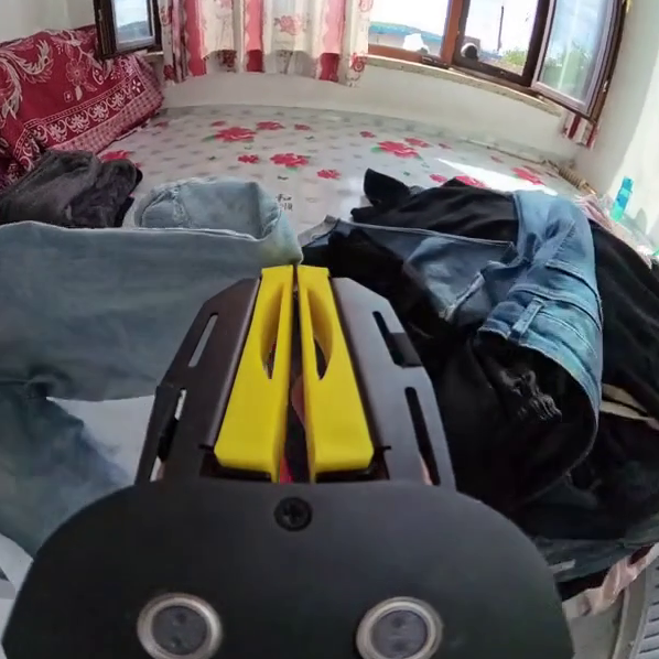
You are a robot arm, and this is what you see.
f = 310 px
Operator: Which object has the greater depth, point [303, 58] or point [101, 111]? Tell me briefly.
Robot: Point [303, 58].
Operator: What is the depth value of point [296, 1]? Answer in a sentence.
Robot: It's 95.4 centimetres away.
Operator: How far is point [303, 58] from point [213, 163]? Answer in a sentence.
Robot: It comes to 85.9 centimetres.
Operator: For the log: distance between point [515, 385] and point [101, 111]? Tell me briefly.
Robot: 177.1 centimetres
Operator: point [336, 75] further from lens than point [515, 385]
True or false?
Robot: True.
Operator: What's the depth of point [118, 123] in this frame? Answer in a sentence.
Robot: The depth is 108.1 centimetres.
